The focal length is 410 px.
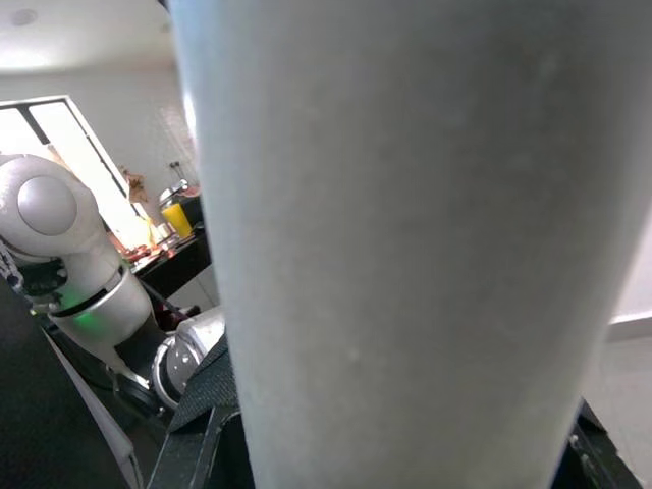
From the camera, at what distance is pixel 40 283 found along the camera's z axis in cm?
28.3

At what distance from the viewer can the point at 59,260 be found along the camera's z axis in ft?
0.93

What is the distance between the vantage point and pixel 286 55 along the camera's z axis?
47mm

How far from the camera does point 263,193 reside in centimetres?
5.2

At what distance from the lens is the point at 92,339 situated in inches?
12.65

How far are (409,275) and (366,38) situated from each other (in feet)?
0.09

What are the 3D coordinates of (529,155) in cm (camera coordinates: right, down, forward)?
(2.3, -1.0, 4.6)

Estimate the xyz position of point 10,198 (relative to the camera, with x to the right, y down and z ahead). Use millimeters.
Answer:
(-195, -26, 252)

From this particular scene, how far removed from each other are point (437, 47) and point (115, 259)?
32.6 centimetres

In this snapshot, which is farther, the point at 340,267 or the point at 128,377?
the point at 128,377

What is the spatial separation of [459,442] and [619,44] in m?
0.05

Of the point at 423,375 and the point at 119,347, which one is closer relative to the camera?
the point at 423,375

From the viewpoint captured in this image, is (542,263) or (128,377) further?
(128,377)

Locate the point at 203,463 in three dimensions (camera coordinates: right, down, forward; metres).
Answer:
(-0.019, 0.033, 0.061)

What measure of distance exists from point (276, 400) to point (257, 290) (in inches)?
0.69

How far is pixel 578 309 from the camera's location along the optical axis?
0.176ft

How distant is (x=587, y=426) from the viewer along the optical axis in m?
0.07

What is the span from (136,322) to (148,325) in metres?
0.01

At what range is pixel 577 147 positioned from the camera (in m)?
0.05

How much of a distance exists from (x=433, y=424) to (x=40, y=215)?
0.934 ft

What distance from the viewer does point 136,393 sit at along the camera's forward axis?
0.34 m
